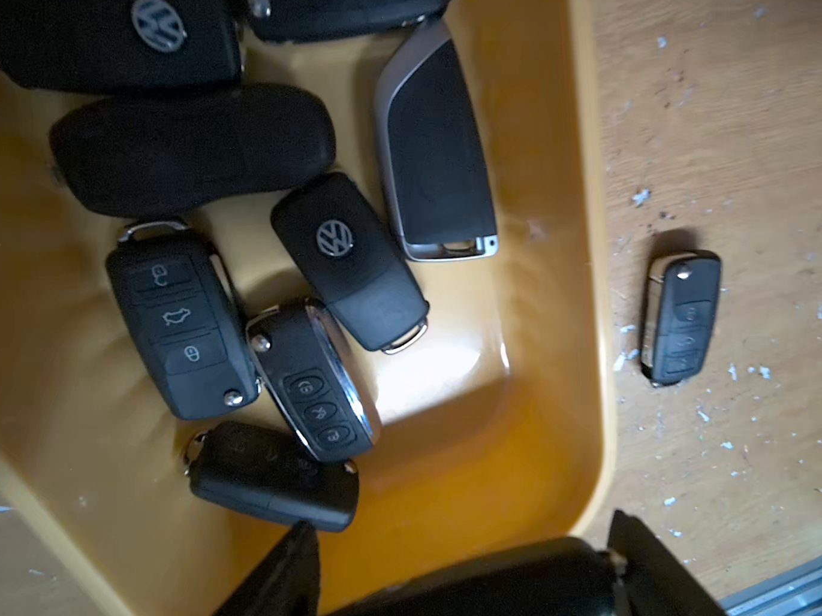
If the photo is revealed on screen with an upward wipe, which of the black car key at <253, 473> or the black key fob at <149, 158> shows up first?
the black car key
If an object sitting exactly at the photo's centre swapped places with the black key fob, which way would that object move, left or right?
left
